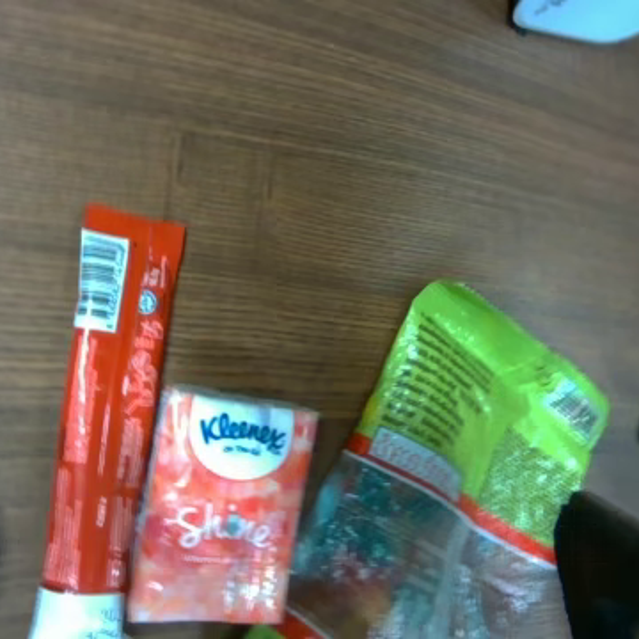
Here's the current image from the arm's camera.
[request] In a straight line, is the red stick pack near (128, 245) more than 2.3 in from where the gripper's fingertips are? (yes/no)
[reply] Yes.
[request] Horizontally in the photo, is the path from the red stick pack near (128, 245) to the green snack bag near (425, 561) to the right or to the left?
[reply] Right.
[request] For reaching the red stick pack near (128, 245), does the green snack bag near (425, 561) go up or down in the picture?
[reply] Up.
